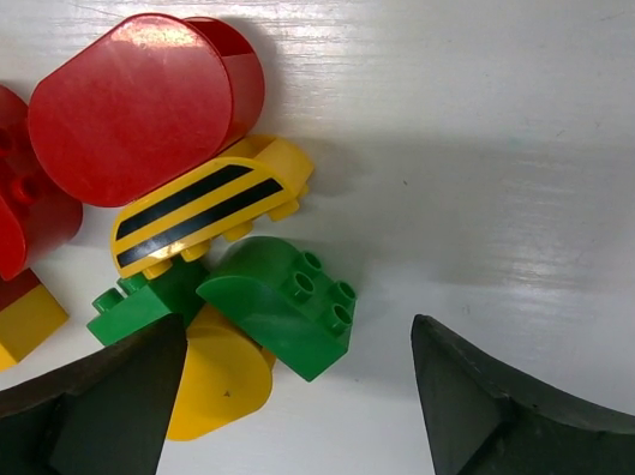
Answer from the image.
Operator: Along the horizontal axis, is the end effector left of the striped yellow wedge? True or false?
Robot: False
Operator: which way sideways does the green brick at pixel (137, 307) need to go in the picture to line up with the gripper?
Robot: right
Operator: relative to the green brick at pixel (137, 307), is the green rounded lego at pixel (281, 305) left or right in the picture?
Robot: right
Operator: If the striped yellow wedge were slid to the green rounded lego at pixel (281, 305), which way would it move in the image, down or up?
Robot: down
